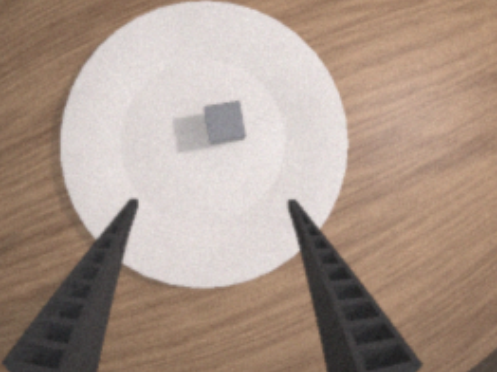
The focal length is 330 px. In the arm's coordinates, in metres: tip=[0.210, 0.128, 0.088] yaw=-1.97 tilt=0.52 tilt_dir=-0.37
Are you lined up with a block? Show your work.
Block: at (224, 122)
Spot straight below the gripper: (215, 191)
Error right in the picture: about 0.007 m
Error up in the picture: about 0.052 m
Picture right, in the arm's axes = (cos(yaw), sin(yaw)) = (cos(-1.97), sin(-1.97)) = (-0.389, -0.921)
Picture up, in the arm's axes = (-sin(yaw), cos(yaw)) = (0.921, -0.389)
Move = error right * picture right + error up * picture up = 0.007 * (-0.389, -0.921) + 0.052 * (0.921, -0.389) = (0.045, -0.027) m
New position = tip + move = (0.210, 0.128) + (0.045, -0.027) = (0.255, 0.101) m
Length of the move = sqrt(0.045^2 + (-0.027)^2) = 0.052 m
Lined up (within 0.02 m)? 0.052 >= 0.02, so no
